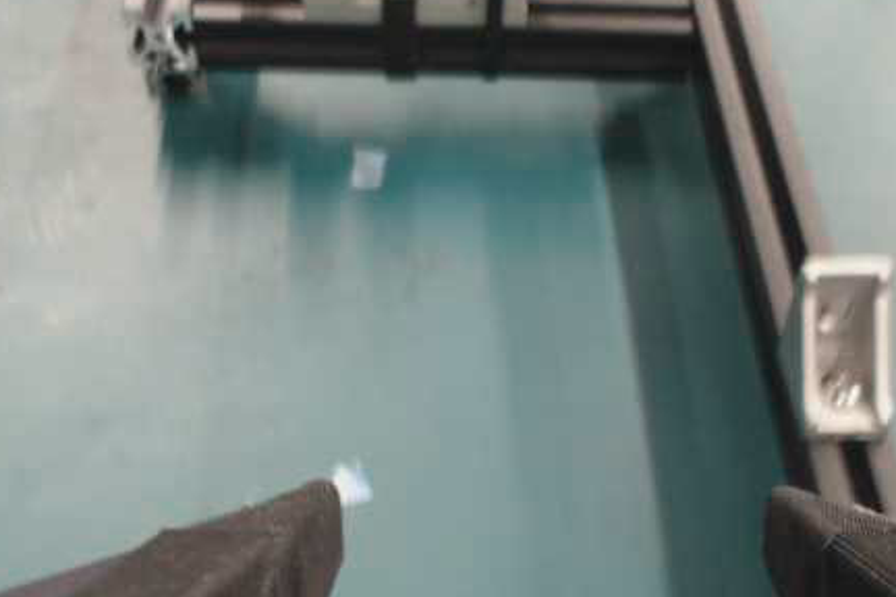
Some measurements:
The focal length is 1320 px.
Length of the fitting?
0.039m
Give me the range from the camera to the fitting.
0.295m
What would you say the width of the fitting is?
0.023m
